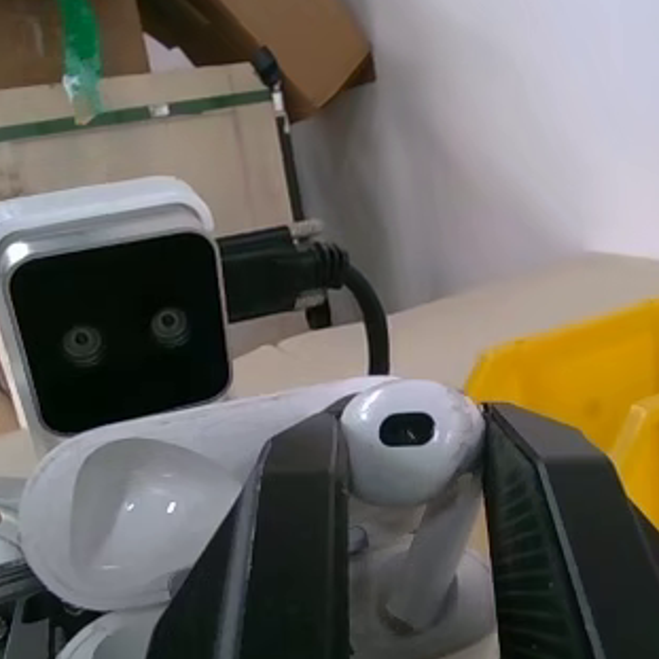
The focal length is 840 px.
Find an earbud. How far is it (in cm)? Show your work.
Pixel: (414, 433)
Endpoints: (412, 382), (412, 505)
Size in pixels = 505 - 382 = 123 px
Actual size ≈ 1.4 cm
Distance = focal length * actual size / size in pixels = 840 * 1.4 / 123 = 9.6 cm
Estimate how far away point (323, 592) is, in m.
0.064
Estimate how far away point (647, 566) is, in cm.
6.7
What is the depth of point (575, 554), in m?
0.067
